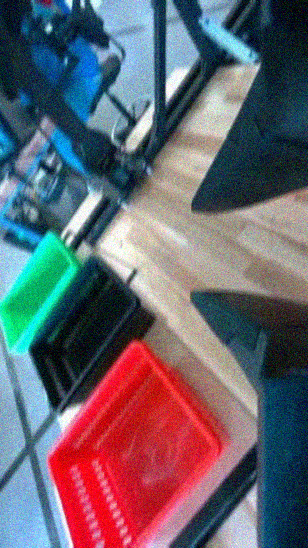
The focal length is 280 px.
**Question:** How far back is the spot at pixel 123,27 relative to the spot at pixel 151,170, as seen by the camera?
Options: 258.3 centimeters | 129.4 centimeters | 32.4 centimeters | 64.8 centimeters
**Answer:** 258.3 centimeters

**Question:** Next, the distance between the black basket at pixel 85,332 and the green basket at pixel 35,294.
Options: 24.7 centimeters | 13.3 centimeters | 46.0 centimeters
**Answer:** 13.3 centimeters

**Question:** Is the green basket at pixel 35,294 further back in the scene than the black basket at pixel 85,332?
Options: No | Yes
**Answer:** Yes

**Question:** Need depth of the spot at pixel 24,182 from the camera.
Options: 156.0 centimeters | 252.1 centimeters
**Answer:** 156.0 centimeters

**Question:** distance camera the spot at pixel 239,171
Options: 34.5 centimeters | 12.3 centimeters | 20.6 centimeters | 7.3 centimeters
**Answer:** 7.3 centimeters

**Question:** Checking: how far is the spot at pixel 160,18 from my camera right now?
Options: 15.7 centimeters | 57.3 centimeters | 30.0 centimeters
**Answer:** 57.3 centimeters

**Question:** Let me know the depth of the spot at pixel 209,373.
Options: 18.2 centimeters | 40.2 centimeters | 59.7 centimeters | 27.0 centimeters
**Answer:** 27.0 centimeters

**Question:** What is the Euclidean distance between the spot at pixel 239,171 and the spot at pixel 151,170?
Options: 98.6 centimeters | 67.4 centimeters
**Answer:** 67.4 centimeters

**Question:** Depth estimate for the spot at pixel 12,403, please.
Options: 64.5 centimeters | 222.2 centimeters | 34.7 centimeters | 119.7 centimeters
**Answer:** 222.2 centimeters

